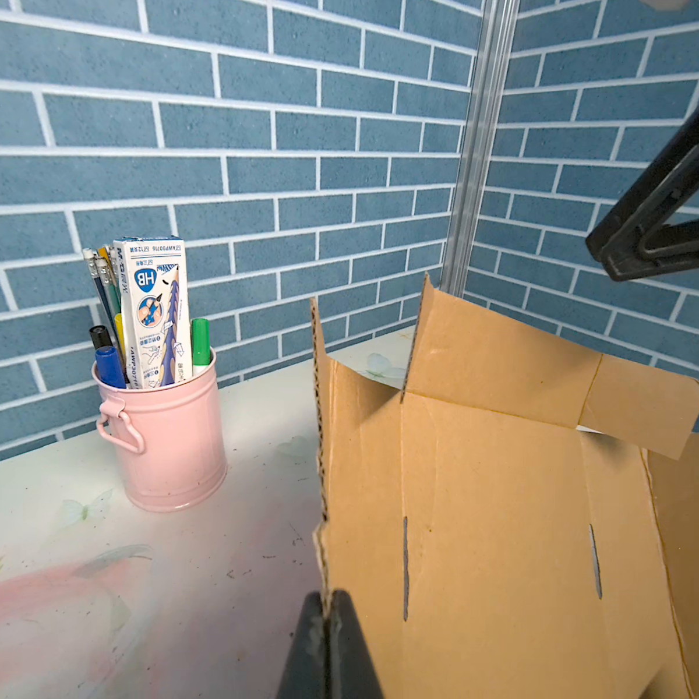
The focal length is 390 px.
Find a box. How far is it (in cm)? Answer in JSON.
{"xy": [151, 272], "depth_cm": 29.8}
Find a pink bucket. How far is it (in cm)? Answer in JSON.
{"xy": [166, 426], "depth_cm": 31.1}
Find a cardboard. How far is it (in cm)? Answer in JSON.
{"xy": [547, 559], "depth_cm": 21.2}
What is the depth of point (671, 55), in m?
0.457
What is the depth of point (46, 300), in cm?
38.0
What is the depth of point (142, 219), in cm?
40.2
